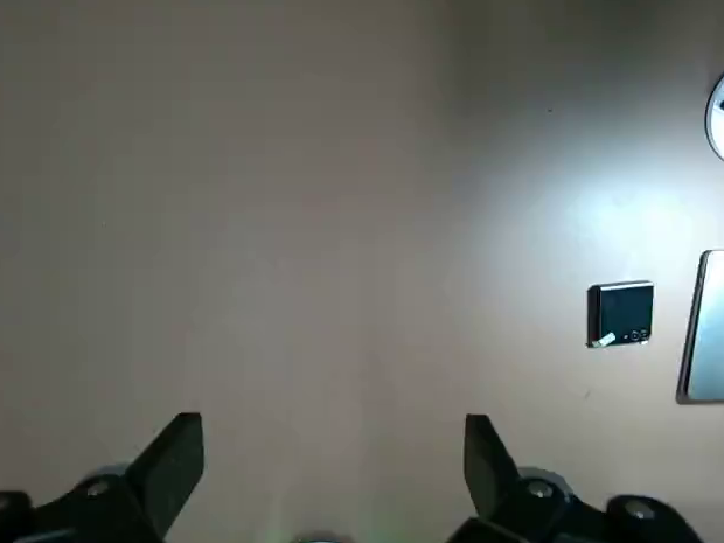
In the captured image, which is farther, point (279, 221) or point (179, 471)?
point (279, 221)

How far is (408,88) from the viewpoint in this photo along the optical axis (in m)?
0.563

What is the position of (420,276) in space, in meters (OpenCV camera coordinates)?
(0.079, 0.006, 0.609)

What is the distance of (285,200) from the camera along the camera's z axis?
58.8 centimetres

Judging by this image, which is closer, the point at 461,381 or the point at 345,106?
the point at 345,106

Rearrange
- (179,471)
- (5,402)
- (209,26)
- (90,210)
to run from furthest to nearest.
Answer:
(5,402)
(90,210)
(209,26)
(179,471)

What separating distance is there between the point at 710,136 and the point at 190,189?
0.671 metres

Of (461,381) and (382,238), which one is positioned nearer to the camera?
(382,238)

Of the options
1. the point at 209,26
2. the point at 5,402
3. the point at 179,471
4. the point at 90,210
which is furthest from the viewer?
the point at 5,402

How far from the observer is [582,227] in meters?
0.601

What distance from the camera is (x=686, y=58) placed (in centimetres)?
56.3

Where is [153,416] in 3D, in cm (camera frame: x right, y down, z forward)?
(-29.9, 20.8, 64.2)

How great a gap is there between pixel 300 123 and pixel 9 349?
1.675 ft

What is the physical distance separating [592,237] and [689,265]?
14.3 cm

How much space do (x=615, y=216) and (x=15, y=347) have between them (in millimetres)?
838

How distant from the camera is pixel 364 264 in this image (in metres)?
0.606

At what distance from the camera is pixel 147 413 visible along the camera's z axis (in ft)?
2.105

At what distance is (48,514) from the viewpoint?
0.096 metres

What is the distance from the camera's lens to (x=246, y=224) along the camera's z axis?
0.594m

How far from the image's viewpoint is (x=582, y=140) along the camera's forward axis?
578mm

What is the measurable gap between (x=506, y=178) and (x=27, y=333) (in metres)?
0.682

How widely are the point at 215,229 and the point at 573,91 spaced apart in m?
0.490

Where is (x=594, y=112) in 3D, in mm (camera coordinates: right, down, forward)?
(295, -201, 571)
